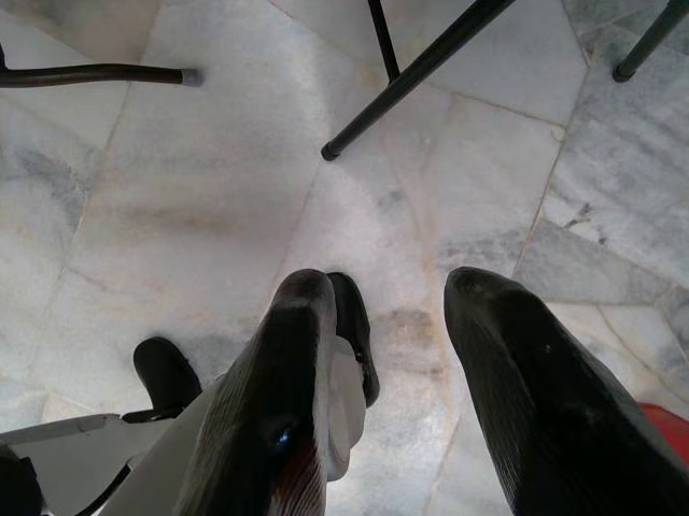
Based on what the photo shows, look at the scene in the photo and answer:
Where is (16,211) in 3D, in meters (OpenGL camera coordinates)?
(-0.522, 0.071, -0.678)

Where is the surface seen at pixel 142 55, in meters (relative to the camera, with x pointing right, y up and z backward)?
(-0.318, 0.312, -0.666)

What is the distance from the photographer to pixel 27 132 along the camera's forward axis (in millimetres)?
678

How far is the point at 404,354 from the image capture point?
2.105 feet

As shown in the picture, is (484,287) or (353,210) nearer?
(484,287)

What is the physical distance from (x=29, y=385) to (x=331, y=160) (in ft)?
1.927

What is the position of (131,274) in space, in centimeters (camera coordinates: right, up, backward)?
(-33.2, -2.9, -66.4)

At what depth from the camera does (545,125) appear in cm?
62.8

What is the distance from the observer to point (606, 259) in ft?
2.059

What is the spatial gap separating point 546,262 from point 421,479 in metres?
0.369

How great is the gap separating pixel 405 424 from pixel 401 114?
45.8 cm

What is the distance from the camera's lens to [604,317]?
2.063ft

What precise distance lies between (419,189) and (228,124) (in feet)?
0.998

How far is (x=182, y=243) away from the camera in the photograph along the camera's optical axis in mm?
659

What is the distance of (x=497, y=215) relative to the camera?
63.2 centimetres

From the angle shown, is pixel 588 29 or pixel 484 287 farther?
pixel 588 29

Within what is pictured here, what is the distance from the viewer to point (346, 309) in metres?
0.612

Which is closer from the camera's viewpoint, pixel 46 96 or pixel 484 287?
pixel 484 287

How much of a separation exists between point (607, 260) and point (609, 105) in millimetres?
224

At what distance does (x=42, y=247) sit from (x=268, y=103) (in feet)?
1.381

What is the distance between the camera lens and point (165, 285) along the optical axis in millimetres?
660
